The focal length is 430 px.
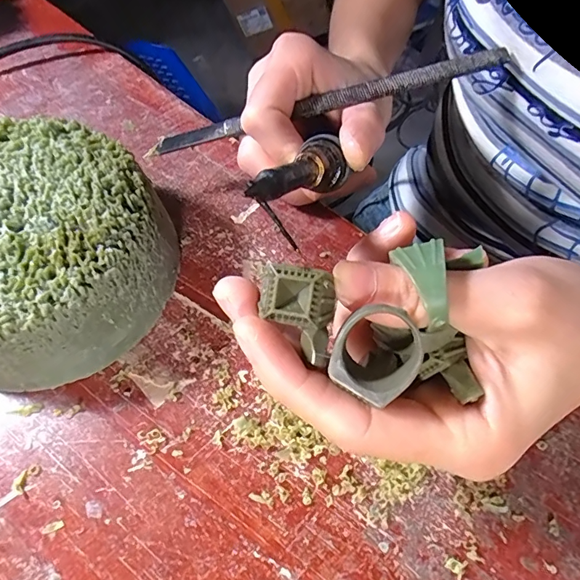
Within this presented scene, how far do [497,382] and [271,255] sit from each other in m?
0.115

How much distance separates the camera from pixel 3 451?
0.520 feet

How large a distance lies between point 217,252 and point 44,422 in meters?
0.099

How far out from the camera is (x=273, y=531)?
0.489 ft

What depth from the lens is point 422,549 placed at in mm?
148

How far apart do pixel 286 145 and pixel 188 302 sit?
3.19 inches

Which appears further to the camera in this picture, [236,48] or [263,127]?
[236,48]

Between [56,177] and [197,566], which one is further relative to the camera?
[56,177]

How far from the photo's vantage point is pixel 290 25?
1352 mm

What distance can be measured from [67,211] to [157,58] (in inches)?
28.80

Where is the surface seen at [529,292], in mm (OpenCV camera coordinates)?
(64, 1, 117)

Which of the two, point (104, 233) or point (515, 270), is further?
point (104, 233)

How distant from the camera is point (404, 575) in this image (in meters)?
0.144

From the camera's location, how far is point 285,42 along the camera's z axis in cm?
19.2

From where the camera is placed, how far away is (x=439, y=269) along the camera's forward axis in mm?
118

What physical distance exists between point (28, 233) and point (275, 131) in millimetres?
104

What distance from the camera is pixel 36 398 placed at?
0.168m

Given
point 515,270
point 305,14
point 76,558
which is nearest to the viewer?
point 515,270

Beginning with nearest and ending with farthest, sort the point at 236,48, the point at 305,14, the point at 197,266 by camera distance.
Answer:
the point at 197,266, the point at 305,14, the point at 236,48

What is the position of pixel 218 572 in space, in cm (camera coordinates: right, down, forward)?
(-2.4, 9.3, 14.2)

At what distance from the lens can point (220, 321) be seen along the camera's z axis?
0.188 meters

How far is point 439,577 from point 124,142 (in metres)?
0.246

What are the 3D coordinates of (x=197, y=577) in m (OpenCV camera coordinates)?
(-0.030, 0.094, 0.141)
